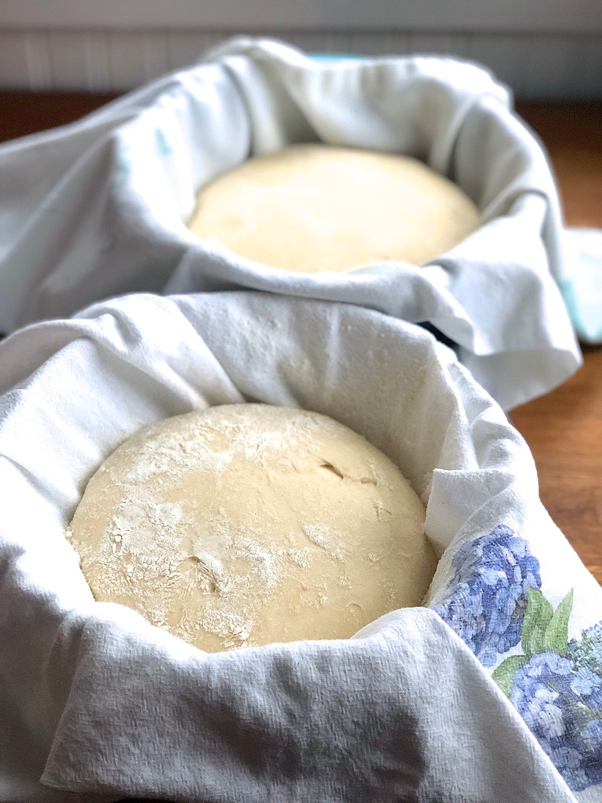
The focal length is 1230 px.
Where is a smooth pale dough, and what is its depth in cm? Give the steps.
Pixel: (254, 529)
Opposite edges: (74, 516), (427, 542)
Apparent size = √((427 − 74)² + (542 − 516)²) = 354 px
Real size ≈ 18.5 cm
Depth = focal length × real size / apparent size = 1230 × 18.5 / 354 = 64.3 cm
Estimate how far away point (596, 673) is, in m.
0.567
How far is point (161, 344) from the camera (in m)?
0.705
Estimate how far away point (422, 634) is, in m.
0.539
